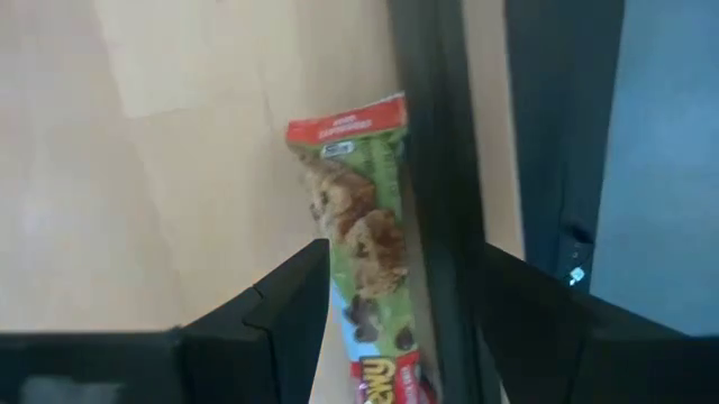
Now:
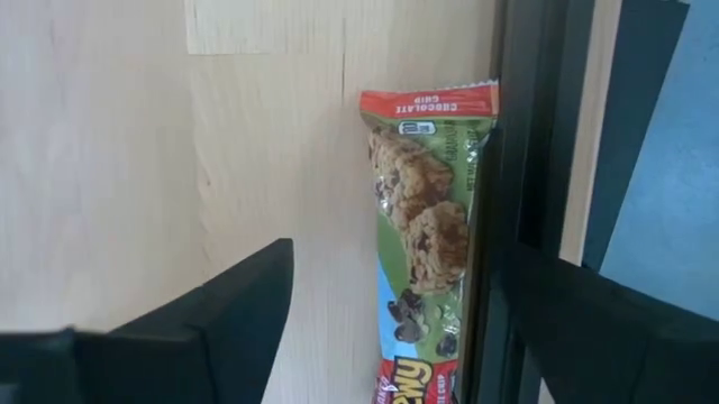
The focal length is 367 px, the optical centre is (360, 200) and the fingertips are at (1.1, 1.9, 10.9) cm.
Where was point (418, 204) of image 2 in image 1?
[349, 218]
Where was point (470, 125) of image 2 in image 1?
[383, 137]
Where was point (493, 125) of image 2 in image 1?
[404, 133]
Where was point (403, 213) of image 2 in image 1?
[338, 229]
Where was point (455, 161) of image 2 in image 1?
[375, 172]
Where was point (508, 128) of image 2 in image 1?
[418, 132]
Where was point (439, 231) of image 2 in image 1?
[374, 238]
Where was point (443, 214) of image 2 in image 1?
[374, 222]
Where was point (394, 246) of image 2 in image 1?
[338, 258]
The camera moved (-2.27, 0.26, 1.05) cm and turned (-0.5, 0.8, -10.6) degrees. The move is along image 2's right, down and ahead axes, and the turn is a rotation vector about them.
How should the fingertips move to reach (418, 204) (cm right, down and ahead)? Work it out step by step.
Same point in image 1: (349, 218)
Lens distortion: small
With the camera's turn undone = (349, 218) rotated by (0.5, -0.8, 10.6) degrees = (341, 212)
Shift in x = 341 − 418 = -77 px
Pixels from centre = 341 − 360 = -19 px
Depth = (focal length × move right − pixels from centre × move ahead) / shift = (367 × (-2.27) − (-19) × 1.05) / (-77) = (-833.09 − (-19.95)) / (-77) = -813.14 / (-77) = 10.6 cm
Right of the camera = (x − centre x) × depth / focal length = (418 − 360) × 10.6 / 367 = 1.7 cm
Down from the camera = (y − centre y) × depth / focal length = (204 − 200) × 10.6 / 367 = 0.1 cm
Offset = (right, down, depth) − fingertips = (1.7, 0.1, 10.6) − (1.1, 1.9, 10.9) = (0.6, -1.8, -0.3) cm
Is that point where the fingertips would close? maybe
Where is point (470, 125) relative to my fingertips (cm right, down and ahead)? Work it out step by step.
Same point in image 1: (383, 137)
Lens distortion: small
With the camera's turn undone = (383, 137) rotated by (0.5, -0.8, 10.6) degrees = (389, 139)
Shift in x = 389 − 470 = -81 px
Pixels from centre = 389 − 360 = 29 px
Depth = (focal length × move right − pixels from centre × move ahead) / shift = (367 × (-2.27) − 29 × 1.05) / (-81) = (-833.09 − 30.45) / (-81) = -863.54 / (-81) = 10.7 cm
Right of the camera = (x − centre x) × depth / focal length = (470 − 360) × 10.7 / 367 = 3.2 cm
Down from the camera = (y − centre y) × depth / focal length = (125 − 200) × 10.7 / 367 = -2.2 cm
Offset = (right, down, depth) − fingertips = (3.2, -2.2, 10.7) − (1.1, 1.9, 10.9) = (2.1, -4.1, -0.2) cm
Is that point where the fingertips would close? no
